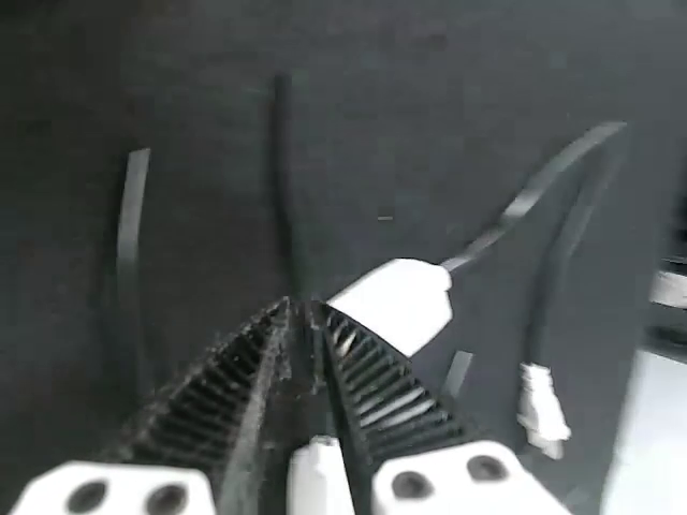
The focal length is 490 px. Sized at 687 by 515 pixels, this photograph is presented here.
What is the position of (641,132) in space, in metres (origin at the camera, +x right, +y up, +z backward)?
(0.182, 0.071, -0.292)

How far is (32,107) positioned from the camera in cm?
12.6

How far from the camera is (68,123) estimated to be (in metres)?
0.13

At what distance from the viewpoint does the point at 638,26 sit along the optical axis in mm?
269

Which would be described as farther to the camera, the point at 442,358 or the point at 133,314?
the point at 442,358

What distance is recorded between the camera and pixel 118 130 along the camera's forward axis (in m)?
0.14

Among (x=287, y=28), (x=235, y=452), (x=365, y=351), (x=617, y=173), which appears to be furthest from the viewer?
(x=617, y=173)

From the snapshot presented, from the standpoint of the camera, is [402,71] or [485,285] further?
[485,285]

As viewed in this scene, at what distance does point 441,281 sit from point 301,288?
65 mm

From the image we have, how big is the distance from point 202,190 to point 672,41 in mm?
301

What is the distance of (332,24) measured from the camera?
168 mm

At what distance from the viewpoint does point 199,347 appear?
0.16 meters

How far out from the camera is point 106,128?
0.448 ft

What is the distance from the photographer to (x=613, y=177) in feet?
0.93

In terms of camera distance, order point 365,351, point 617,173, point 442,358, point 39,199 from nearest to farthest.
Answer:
point 365,351 < point 39,199 < point 442,358 < point 617,173

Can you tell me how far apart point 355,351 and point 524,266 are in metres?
0.17

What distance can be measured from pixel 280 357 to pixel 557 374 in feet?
0.77

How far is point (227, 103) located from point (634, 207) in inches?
10.52

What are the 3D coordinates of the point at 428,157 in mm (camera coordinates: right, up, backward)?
(38, 39, -204)

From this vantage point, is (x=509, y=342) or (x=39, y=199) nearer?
(x=39, y=199)

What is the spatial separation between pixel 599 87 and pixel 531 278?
10.8cm

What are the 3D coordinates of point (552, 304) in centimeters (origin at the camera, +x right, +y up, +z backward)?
(12.1, -3.0, -27.5)

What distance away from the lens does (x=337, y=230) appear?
0.19 metres
